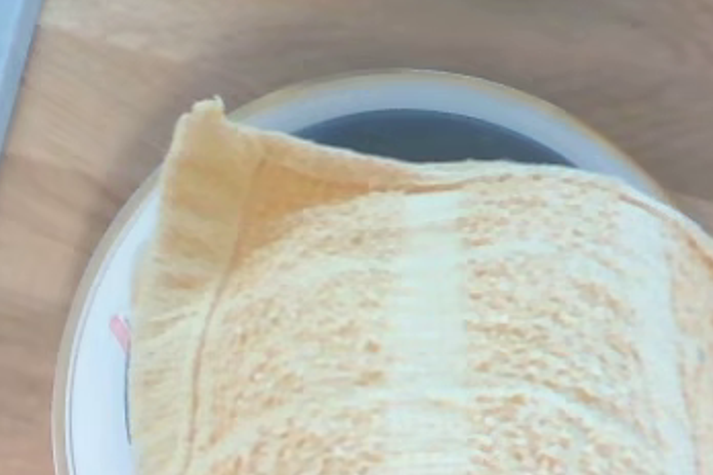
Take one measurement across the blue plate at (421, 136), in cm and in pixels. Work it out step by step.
Physical span ≈ 8.5 cm
Opposite edges: (300, 132), (529, 138)
Apparent span = √((529 − 300)² + (138 − 132)²) = 229 px
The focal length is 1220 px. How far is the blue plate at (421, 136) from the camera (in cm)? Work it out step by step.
Depth = focal length × physical span / apparent span = 1220 × 8.5 / 229 = 45.3 cm
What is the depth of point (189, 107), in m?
0.475
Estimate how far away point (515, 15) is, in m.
0.489
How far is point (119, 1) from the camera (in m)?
0.474
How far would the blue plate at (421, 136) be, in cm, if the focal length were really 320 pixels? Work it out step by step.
Depth = focal length × physical span / apparent span = 320 × 8.5 / 229 = 11.9 cm
